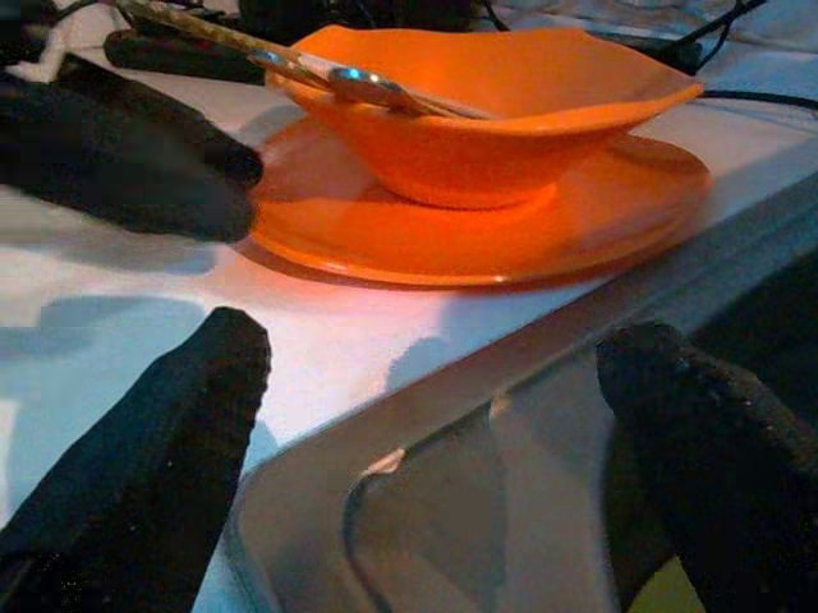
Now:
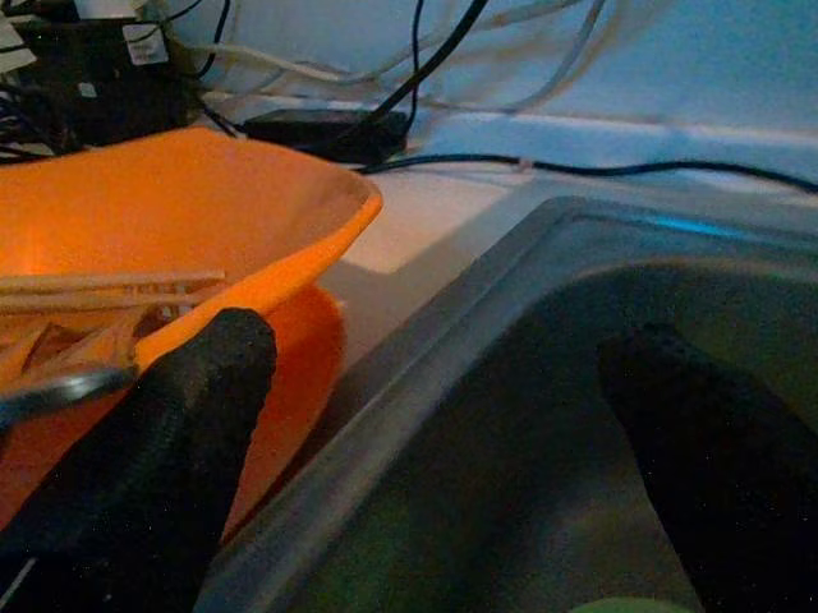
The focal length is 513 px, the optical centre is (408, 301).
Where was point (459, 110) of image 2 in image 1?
[769, 48]
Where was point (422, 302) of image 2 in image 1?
[728, 214]
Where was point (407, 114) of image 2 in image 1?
[709, 47]
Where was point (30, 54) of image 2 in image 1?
out of view
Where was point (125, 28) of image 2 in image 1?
out of view
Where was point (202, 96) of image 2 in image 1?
[486, 9]
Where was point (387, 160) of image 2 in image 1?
hidden
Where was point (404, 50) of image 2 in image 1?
out of view
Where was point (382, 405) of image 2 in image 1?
[703, 280]
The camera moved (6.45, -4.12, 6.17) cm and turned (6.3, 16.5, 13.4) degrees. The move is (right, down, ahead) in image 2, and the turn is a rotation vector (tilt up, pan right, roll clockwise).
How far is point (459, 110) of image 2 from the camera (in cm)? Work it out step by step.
Same point in image 1: (769, 48)
Lens distortion: small
Without the rotation = (769, 48) rotated by (-6.3, -16.5, -13.4) degrees = (523, 93)
Disparity in x = 523 - 459 = 64 px
Pixels from centre = 523 - 408 = 115 px
Depth = (focal length · move right - pixels from centre · move ahead) / disparity = (513 · 6.45 - 115 · 6.17) / 64 = (3308.85 - 709.55) / 64 = 2599.3 / 64 = 40.6 cm
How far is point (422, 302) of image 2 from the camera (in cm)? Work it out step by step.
Same point in image 1: (728, 214)
Lens distortion: small
Without the rotation = (728, 214) rotated by (-6.3, -16.5, -13.4) degrees = (529, 231)
Disparity in x = 529 - 422 = 107 px
Pixels from centre = 529 - 408 = 121 px
Depth = (focal length · move right - pixels from centre · move ahead) / disparity = (513 · 6.45 - 121 · 6.17) / 107 = (3308.85 - 746.57) / 107 = 2562.28 / 107 = 23.9 cm
